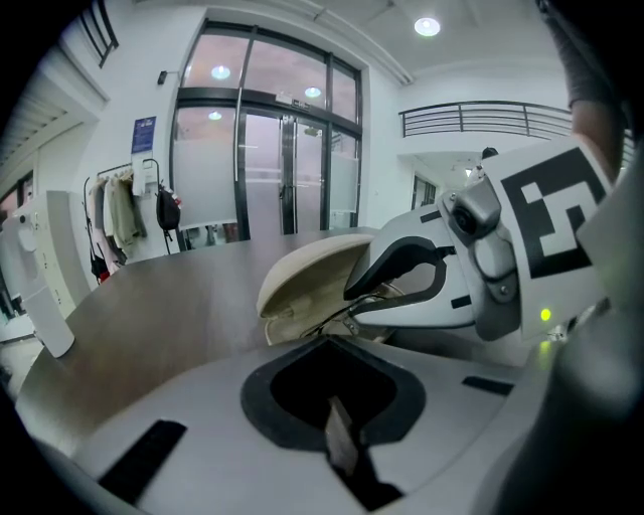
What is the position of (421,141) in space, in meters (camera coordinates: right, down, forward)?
(2.194, -2.683, 2.600)

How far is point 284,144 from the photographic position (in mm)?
2012

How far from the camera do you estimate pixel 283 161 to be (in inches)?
83.25

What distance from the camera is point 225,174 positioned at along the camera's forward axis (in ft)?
5.698

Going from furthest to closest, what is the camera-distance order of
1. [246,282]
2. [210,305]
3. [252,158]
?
[252,158] → [246,282] → [210,305]

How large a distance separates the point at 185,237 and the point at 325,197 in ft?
7.810

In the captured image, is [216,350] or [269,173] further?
[269,173]

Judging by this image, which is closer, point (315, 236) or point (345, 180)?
point (315, 236)

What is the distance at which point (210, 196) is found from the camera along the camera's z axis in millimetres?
1724

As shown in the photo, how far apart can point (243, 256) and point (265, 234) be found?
2.153 metres

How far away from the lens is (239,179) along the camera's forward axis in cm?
186.0

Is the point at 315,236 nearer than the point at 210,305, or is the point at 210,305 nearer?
the point at 210,305

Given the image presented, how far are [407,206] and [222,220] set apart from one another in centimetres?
447.0

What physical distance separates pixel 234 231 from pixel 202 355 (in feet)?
7.865

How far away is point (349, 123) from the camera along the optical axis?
238.4cm

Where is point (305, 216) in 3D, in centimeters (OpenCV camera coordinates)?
(-34.9, -75.6, 266.4)

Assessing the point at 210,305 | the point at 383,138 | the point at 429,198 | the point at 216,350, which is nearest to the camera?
the point at 216,350

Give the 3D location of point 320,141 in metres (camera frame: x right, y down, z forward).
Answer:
(-0.077, -2.089, 2.303)

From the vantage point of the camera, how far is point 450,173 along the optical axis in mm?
3434

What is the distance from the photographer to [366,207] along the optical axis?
3.086 m

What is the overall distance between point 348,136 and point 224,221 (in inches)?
110.61

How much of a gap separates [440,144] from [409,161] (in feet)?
3.761

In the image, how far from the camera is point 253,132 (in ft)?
5.580
